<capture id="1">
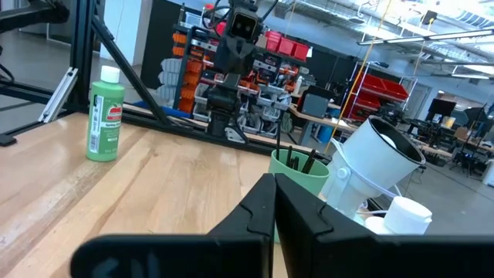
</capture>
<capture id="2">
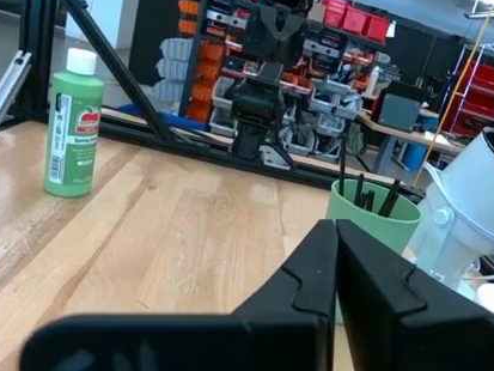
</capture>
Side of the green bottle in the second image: left.
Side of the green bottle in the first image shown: left.
